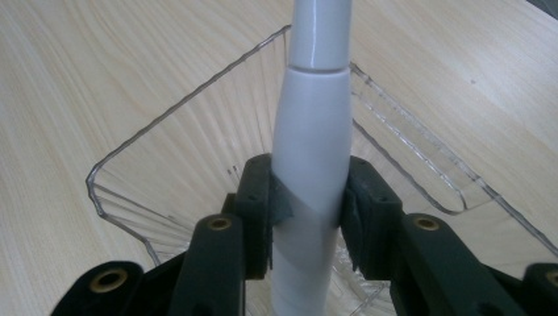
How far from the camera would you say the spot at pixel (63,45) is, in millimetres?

254mm

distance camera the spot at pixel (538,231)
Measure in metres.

0.183m

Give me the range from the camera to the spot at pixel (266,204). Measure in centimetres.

7.5cm

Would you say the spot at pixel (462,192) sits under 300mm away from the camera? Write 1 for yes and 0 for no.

1

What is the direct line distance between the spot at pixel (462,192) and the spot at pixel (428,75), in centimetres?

9.8cm

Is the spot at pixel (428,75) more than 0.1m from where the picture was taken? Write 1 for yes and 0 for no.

1

